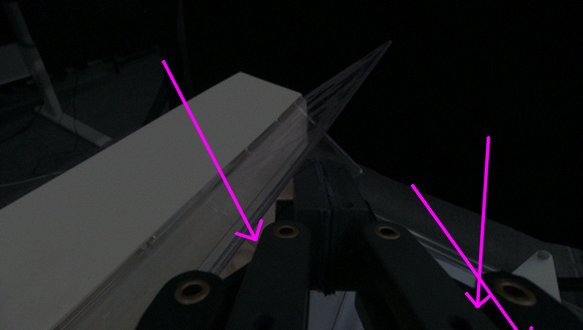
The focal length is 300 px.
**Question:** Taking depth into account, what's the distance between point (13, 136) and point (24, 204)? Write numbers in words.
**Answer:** One thousand eight hundred eighteen millimetres.

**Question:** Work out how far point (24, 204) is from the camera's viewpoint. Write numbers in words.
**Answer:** One hundred thirty-eight millimetres.

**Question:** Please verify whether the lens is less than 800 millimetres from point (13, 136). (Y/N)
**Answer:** N.

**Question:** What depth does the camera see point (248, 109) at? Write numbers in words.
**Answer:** Two hundred thirty millimetres.

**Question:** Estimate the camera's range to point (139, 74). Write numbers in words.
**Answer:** Two thousand one hundred millimetres.

